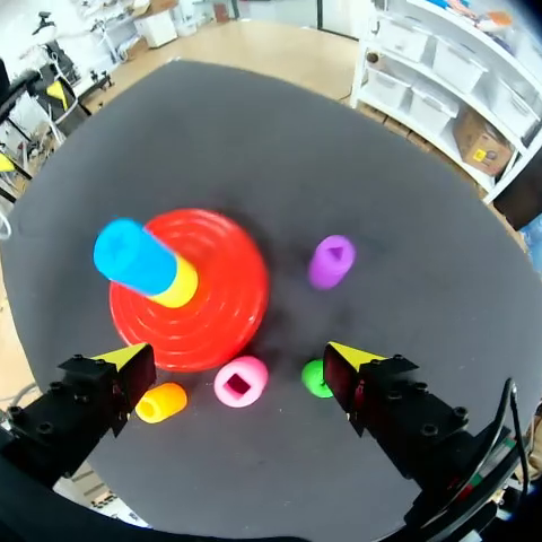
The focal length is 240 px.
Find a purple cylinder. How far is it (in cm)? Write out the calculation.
Location: (333, 259)
Opposite edges: (314, 254), (347, 270)
Size in the image = sqrt((347 - 314)^2 + (270 - 254)^2) = 37 px
Physical size ≈ 3.0 cm
Depth = focal length * physical size / size in the image = 240 * 3.0 / 37 = 19.5 cm
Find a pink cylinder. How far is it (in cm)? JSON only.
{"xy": [241, 381], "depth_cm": 17.0}
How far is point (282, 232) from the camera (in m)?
0.252
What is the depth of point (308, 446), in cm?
17.9
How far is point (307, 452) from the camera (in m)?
0.177
